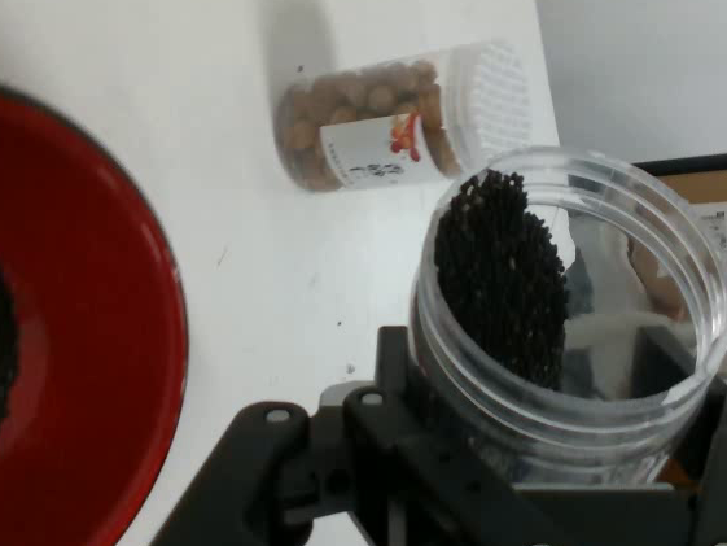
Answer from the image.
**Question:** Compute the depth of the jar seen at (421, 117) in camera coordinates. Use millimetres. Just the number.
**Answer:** 366

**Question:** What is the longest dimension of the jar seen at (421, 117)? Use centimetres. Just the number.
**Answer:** 13.1

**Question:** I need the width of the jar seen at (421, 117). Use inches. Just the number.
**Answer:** 2.4

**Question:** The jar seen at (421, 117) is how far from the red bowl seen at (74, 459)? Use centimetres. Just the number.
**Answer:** 20.6

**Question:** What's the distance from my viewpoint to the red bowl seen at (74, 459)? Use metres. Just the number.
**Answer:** 0.274

